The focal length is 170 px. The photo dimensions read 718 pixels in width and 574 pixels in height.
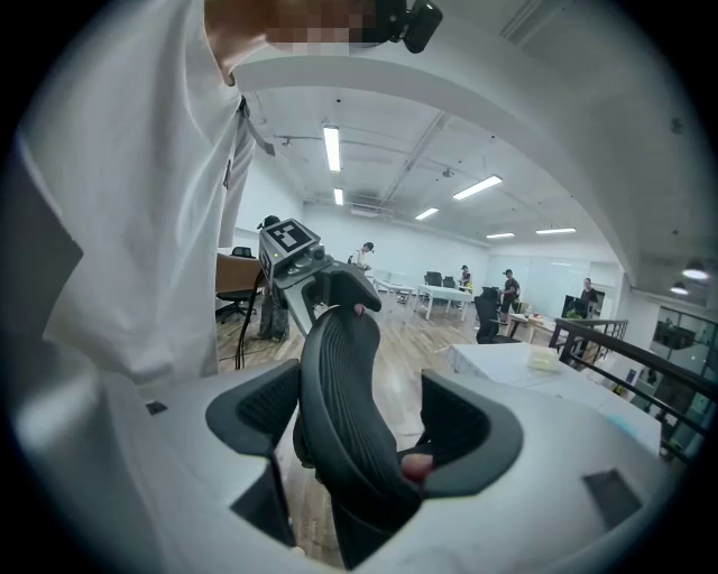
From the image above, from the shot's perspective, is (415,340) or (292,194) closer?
(415,340)

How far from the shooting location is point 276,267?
0.223 metres

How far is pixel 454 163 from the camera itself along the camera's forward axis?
2.827 meters

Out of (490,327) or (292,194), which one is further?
(292,194)

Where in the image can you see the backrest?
(343,371)

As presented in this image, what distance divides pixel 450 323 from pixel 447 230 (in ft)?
11.441

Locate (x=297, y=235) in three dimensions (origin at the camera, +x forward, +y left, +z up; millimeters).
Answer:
(254, 97, 77)

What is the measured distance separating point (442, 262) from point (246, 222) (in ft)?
19.306

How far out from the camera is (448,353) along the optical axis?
97.2 centimetres

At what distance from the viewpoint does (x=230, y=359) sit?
4.819 ft

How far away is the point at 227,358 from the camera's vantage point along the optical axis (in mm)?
1461

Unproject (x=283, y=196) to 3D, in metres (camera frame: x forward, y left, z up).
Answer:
(4.001, 2.027, 2.339)

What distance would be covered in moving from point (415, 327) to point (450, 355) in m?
2.381

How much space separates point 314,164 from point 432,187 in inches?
123.31

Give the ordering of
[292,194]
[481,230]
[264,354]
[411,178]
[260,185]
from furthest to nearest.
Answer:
[481,230] → [292,194] → [411,178] → [260,185] → [264,354]

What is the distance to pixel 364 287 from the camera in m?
0.259

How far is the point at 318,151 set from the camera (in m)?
2.951

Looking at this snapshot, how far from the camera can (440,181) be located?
12.100 ft
